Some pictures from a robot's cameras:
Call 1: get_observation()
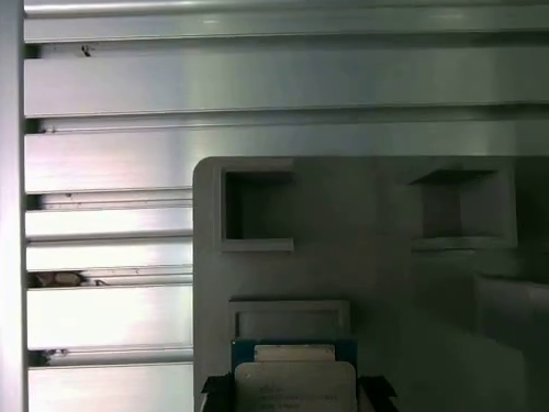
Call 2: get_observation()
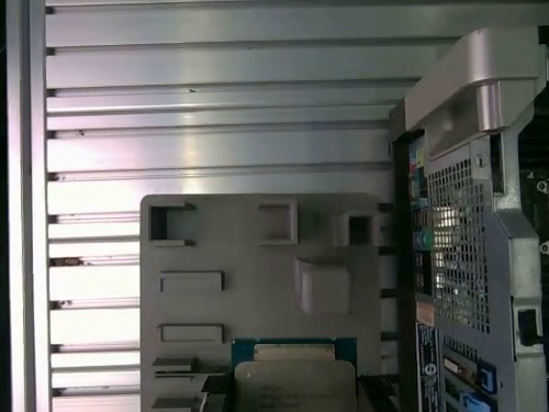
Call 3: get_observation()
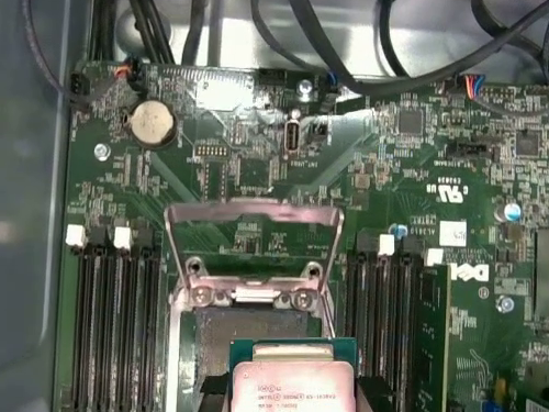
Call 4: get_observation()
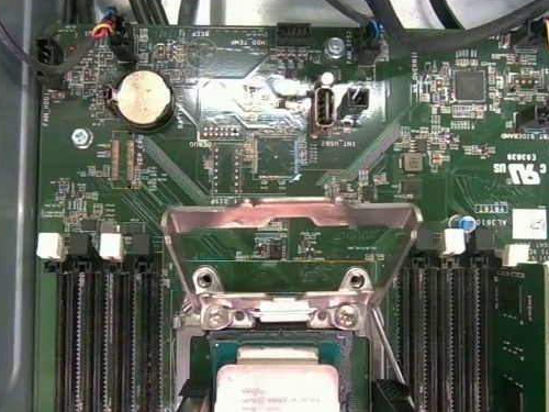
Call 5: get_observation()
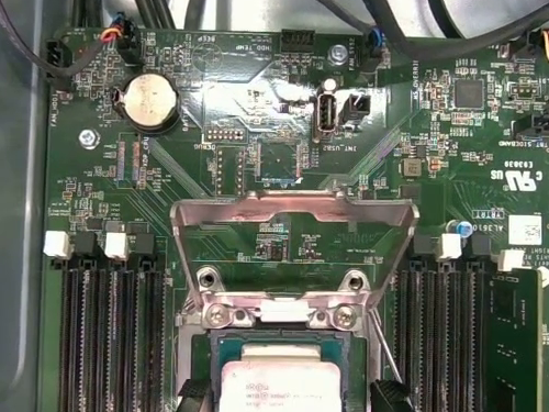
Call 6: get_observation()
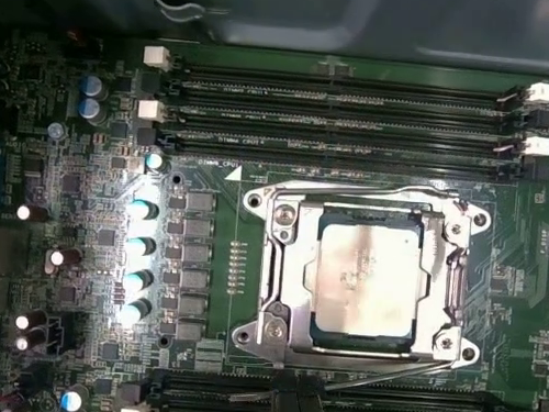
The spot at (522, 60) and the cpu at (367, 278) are 0.109 m apart.
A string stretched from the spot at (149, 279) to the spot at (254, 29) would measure 0.110 m.
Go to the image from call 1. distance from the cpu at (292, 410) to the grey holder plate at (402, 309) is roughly 0.094 m
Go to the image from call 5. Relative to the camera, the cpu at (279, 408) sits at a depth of 0.153 m.
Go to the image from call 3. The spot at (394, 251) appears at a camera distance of 0.197 m.
